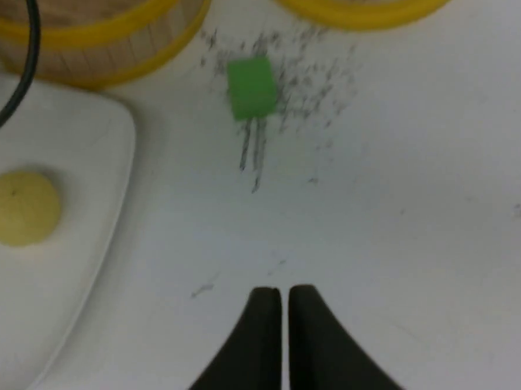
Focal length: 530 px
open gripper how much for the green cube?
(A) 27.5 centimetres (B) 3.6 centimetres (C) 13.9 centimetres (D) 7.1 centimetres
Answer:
B
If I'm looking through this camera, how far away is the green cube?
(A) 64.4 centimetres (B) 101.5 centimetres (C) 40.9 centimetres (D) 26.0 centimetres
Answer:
C
